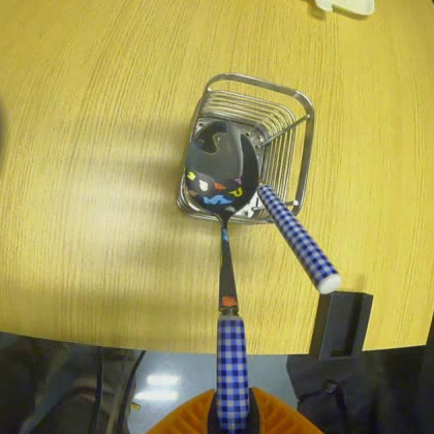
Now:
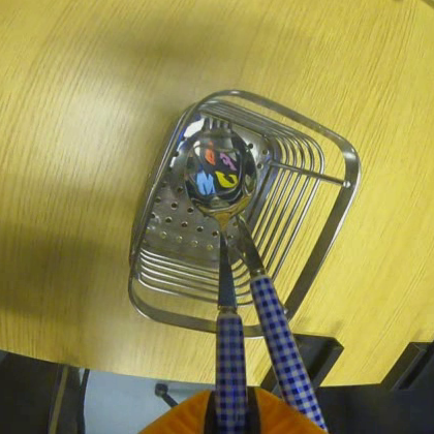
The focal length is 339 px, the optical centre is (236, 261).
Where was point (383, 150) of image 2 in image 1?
[347, 127]
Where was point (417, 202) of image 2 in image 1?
[391, 163]
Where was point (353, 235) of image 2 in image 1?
[348, 195]
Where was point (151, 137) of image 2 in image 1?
[178, 142]
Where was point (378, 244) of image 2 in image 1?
[371, 201]
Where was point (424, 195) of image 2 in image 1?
[394, 158]
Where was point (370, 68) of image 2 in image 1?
[317, 73]
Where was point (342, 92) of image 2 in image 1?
[302, 93]
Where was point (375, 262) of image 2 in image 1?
[375, 218]
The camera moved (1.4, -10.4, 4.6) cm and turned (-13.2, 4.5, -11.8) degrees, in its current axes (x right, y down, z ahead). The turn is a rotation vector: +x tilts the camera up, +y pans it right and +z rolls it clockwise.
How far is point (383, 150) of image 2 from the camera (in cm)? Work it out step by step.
Same point in image 1: (347, 127)
Lens distortion: too large to triangulate
Depth ≈ 24.3 cm
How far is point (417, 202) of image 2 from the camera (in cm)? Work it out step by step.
Same point in image 1: (391, 163)
Lens distortion: too large to triangulate
Depth ≈ 27.3 cm
